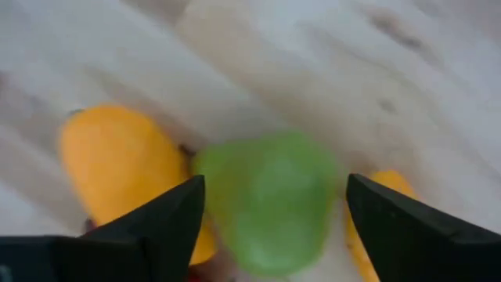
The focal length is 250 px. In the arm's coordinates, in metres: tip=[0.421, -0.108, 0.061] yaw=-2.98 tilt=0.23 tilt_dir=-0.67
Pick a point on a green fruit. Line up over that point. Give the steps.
Green fruit: pixel (266, 204)
Going straight down, the gripper lands at: (278, 171)
Error right in the image ≈ -0.005 m
Error up in the image ≈ -0.015 m
Image right, in the arm's axes = (cos(yaw), sin(yaw)) = (cos(-2.98), sin(-2.98)) = (-0.987, -0.161)
Image up, in the arm's axes = (-sin(yaw), cos(yaw)) = (0.161, -0.987)
Move = error right × image right + error up × image up = -0.005 × (-0.987, -0.161) + (-0.015) × (0.161, -0.987) = (0.003, 0.016) m
Goal = tip + move = (0.421, -0.108) + (0.003, 0.016) = (0.424, -0.092) m
Length of the move = √(0.003² + 0.016²) = 0.016 m
Lined up before moving (within 0.02 m)? 0.016 < 0.02, so yes
